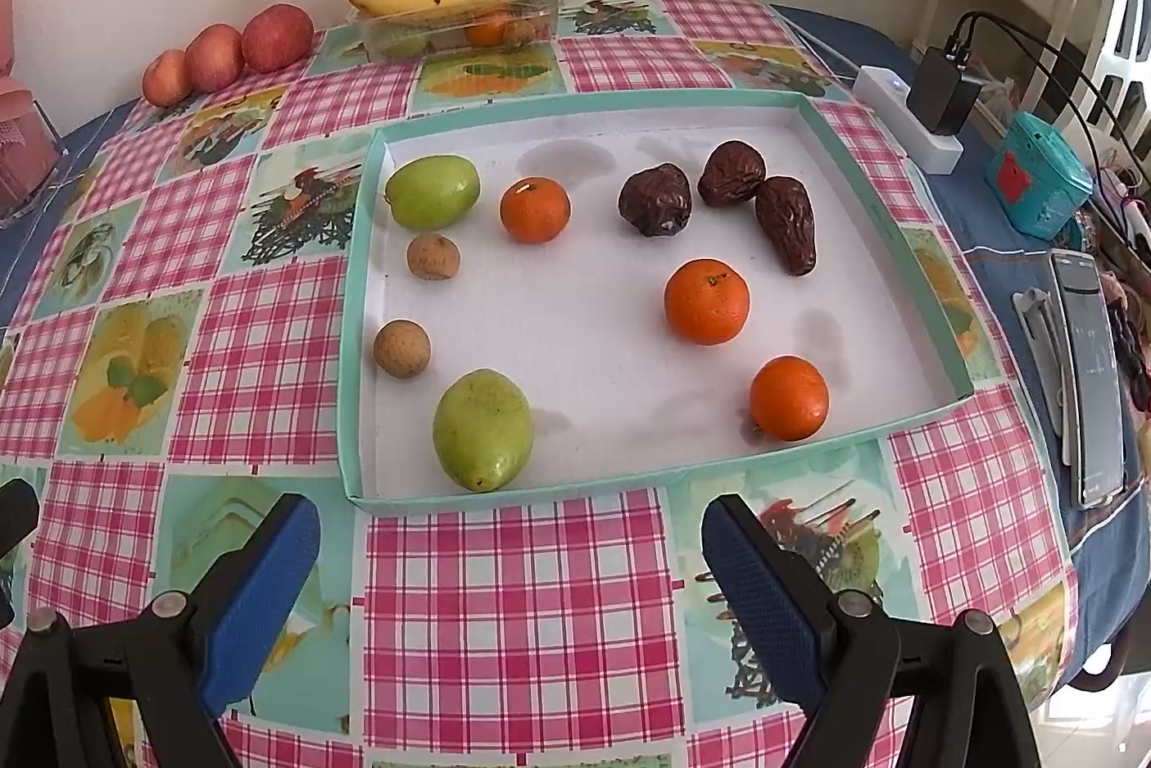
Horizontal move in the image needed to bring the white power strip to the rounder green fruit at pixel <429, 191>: left.
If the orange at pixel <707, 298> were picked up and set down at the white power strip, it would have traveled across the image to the right.
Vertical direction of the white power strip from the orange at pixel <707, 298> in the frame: up
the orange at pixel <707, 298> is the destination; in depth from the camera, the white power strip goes closer
